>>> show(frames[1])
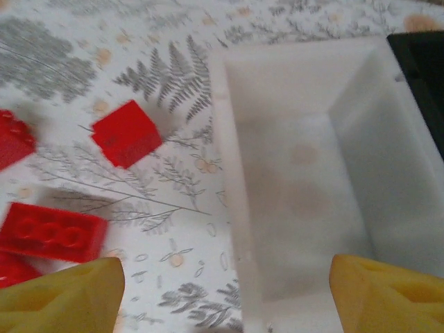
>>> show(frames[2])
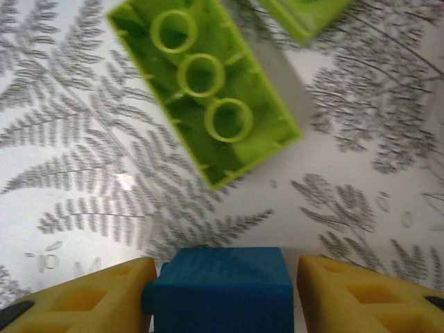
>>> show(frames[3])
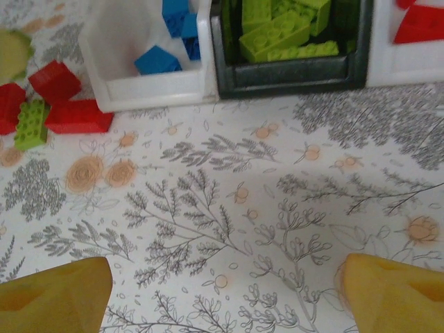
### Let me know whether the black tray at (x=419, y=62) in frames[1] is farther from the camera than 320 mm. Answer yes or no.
No.

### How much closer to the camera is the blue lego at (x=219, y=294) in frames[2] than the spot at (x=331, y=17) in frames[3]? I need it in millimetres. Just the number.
198

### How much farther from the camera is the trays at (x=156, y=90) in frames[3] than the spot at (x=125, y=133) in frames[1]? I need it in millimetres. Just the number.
51

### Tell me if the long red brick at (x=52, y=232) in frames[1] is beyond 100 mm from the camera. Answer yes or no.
Yes.

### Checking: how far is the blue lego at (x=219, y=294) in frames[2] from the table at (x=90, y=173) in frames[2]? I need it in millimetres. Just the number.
70

